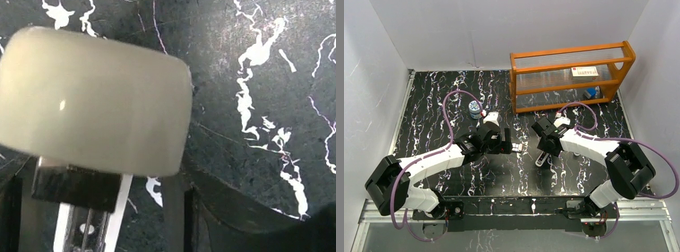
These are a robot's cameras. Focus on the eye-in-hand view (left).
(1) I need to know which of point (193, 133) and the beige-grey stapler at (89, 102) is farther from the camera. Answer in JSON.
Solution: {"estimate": "point (193, 133)"}
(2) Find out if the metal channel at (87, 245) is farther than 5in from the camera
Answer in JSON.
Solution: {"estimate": true}
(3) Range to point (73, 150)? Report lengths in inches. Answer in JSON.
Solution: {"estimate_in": 3.8}
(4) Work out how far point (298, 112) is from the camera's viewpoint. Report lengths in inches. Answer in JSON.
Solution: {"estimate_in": 6.7}
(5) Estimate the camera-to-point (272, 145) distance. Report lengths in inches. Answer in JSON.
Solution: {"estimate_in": 7.0}
